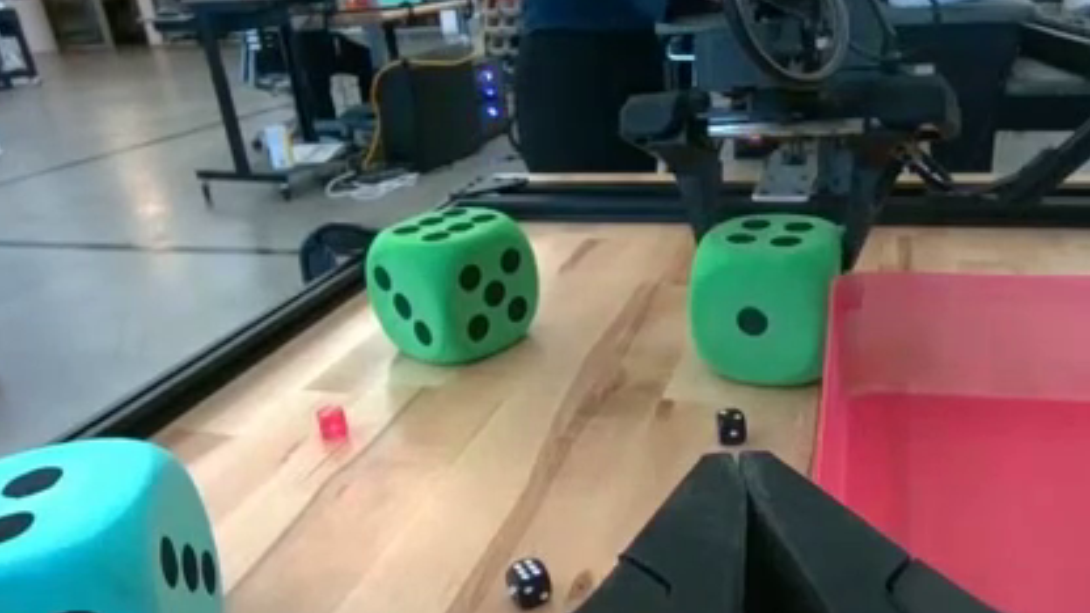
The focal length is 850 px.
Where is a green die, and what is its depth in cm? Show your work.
Position in the image: (449, 265)
Edge pixels: (373, 306), (535, 266)
Apparent size = √((535 − 373)² + (306 − 266)²) = 167 px
Actual size ≈ 10.5 cm
Distance = focal length × actual size / apparent size = 850 × 10.5 / 167 = 53.4 cm
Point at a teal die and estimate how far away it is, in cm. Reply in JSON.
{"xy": [35, 580], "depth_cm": 24.3}
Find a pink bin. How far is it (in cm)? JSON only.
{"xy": [1083, 433], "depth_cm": 41.5}
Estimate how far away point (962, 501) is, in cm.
37.3
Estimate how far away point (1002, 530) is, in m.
0.352
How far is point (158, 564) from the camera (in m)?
0.272
